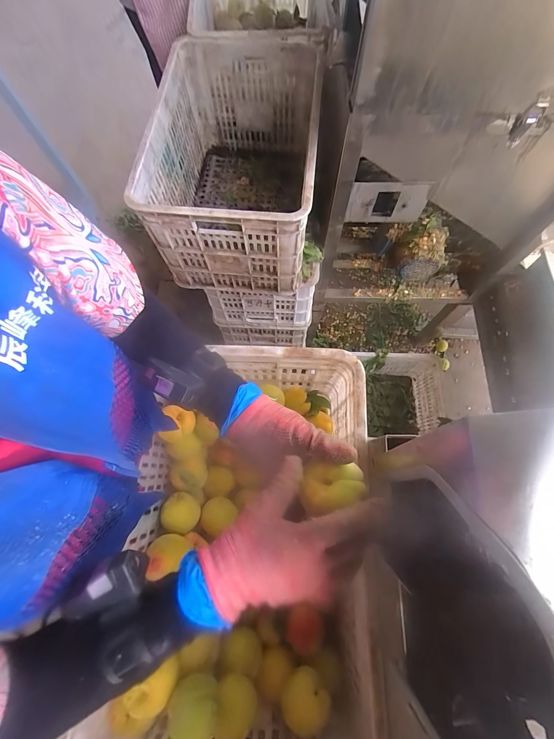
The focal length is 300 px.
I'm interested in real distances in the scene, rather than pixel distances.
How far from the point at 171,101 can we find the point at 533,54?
81.5cm

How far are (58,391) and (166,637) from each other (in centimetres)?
21.8

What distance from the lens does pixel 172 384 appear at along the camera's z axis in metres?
0.297

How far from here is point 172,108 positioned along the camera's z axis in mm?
686

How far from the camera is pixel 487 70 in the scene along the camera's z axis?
725 mm

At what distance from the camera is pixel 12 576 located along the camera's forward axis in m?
0.200

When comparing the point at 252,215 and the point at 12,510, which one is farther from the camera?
the point at 252,215

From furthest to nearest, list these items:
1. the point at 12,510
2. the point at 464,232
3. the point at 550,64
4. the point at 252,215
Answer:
the point at 464,232 > the point at 550,64 > the point at 252,215 > the point at 12,510

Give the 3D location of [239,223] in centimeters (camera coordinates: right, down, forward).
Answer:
(-7.1, -27.6, 57.6)

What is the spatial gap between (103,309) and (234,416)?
0.166m

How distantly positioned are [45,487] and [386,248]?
112.1 centimetres

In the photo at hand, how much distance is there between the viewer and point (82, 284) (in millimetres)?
254

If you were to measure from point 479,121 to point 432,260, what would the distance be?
449 mm

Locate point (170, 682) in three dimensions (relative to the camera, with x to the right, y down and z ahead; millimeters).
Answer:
(-133, 393, 380)

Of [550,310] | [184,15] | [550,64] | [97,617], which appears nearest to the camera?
[97,617]

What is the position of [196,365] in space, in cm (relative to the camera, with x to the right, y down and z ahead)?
(-8.9, -0.4, 33.8)

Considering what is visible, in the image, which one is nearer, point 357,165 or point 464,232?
point 357,165

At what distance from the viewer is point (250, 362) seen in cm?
50.8

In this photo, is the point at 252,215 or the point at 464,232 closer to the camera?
the point at 252,215

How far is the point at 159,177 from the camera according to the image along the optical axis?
2.203ft

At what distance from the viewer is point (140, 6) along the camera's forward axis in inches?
31.66

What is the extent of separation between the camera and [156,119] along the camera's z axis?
2.100ft

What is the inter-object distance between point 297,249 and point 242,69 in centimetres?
52.2
